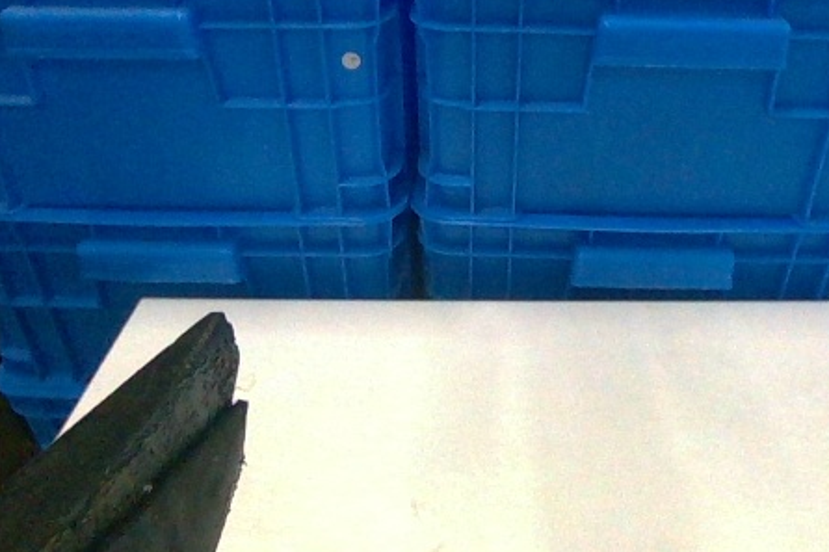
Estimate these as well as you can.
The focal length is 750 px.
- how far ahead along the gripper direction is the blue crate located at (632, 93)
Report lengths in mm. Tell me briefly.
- Approx. 320 mm.
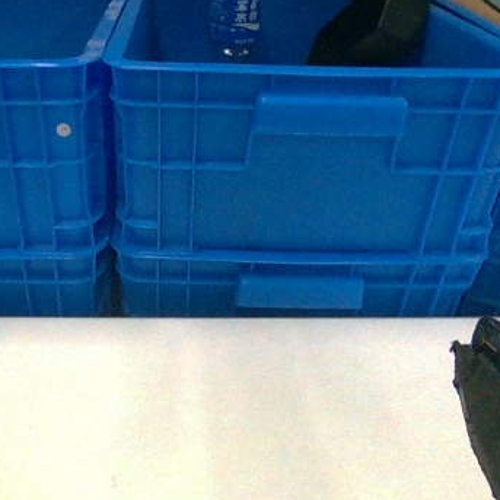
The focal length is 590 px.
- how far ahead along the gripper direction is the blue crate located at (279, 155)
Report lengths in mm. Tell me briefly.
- Approx. 321 mm.
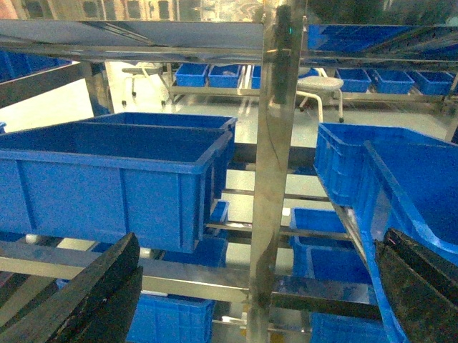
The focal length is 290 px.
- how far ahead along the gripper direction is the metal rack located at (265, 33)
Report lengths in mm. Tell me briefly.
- Approx. 238 mm.
